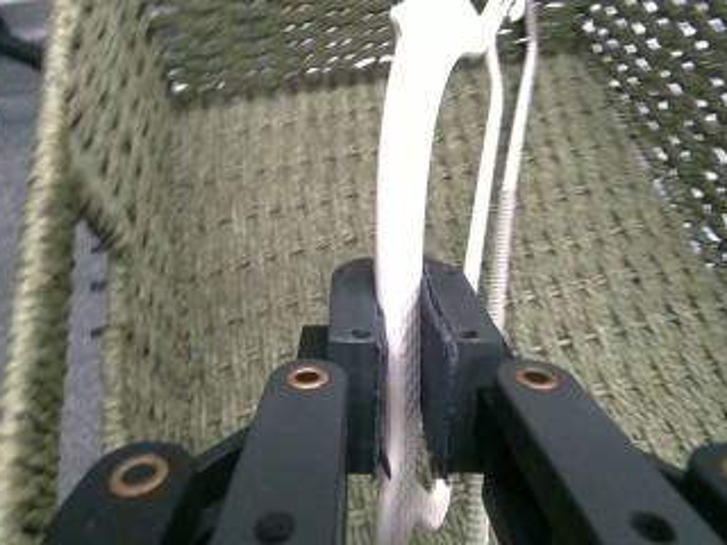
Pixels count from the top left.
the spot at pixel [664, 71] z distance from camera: 24.6cm.
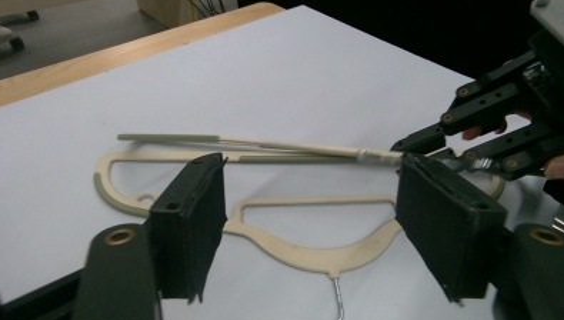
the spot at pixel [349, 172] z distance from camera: 31.8cm.
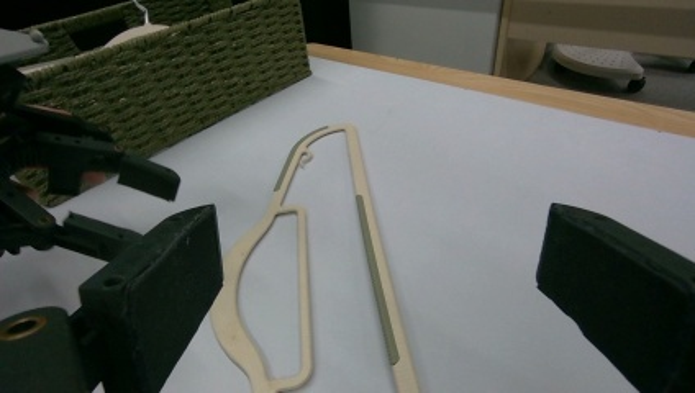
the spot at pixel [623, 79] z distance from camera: 153.0cm.
